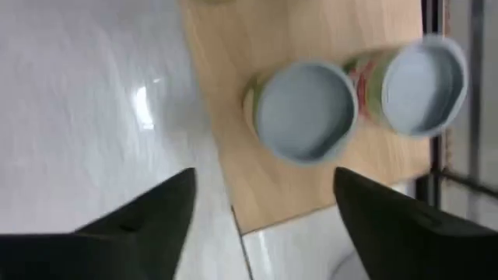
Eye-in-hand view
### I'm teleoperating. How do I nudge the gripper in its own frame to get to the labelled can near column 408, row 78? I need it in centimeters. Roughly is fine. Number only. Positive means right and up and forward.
[+9, +4, +7]

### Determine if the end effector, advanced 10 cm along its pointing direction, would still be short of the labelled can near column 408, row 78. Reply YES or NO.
NO.

